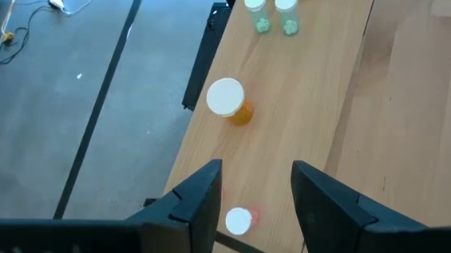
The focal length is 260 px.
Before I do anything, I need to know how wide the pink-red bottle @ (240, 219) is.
approx. 0.029 meters
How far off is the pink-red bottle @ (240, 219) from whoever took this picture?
approx. 0.269 meters
